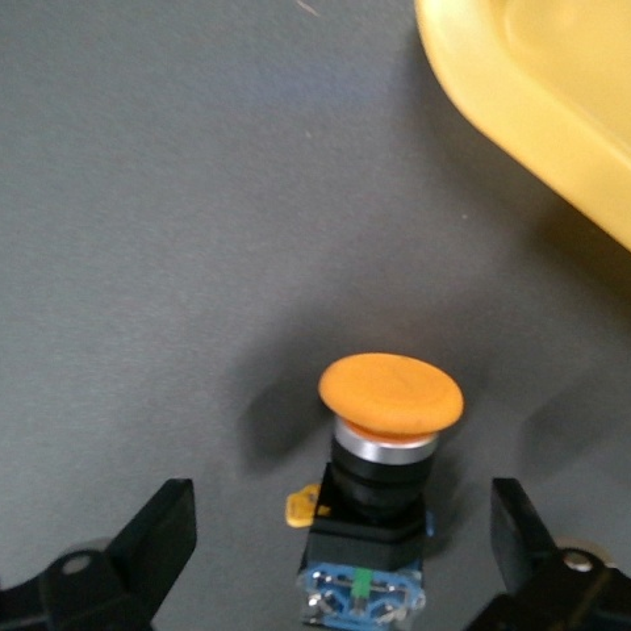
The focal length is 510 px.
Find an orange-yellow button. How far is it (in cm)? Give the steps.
Location: (393, 395)
Opposite edges: (321, 395), (460, 395)
Apparent size = 460 - 321 = 139 px
Real size ~ 3.7 cm
Depth = focal length * real size / apparent size = 510 * 3.7 / 139 = 13.6 cm
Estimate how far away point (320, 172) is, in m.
0.14
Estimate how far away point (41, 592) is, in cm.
10.0
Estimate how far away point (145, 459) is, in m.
0.17
